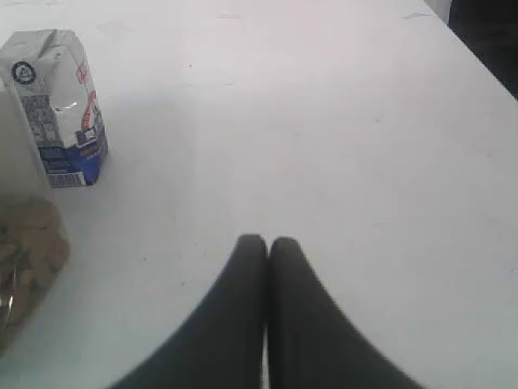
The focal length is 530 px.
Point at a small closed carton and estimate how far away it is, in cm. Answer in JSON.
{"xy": [56, 108], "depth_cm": 34.7}
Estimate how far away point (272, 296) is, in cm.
9.2
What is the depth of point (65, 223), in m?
0.356
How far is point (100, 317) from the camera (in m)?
0.295
